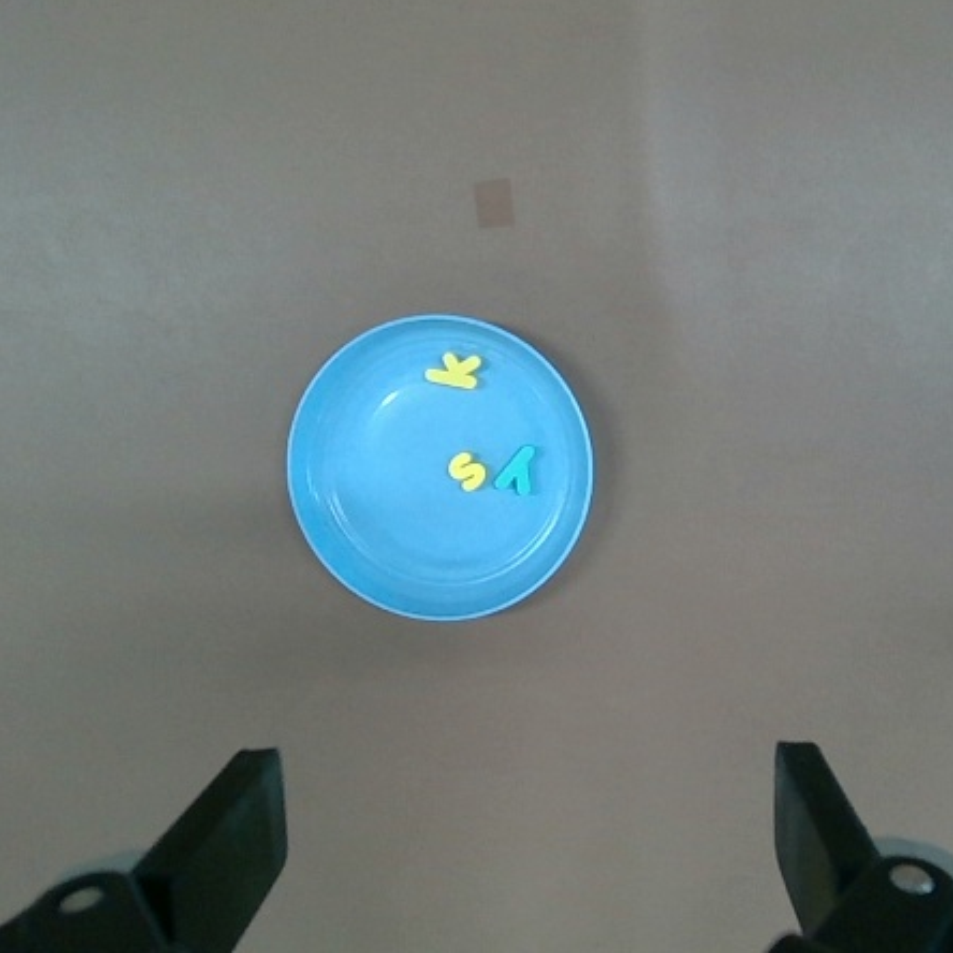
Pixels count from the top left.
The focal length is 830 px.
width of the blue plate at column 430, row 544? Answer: 7.7 in
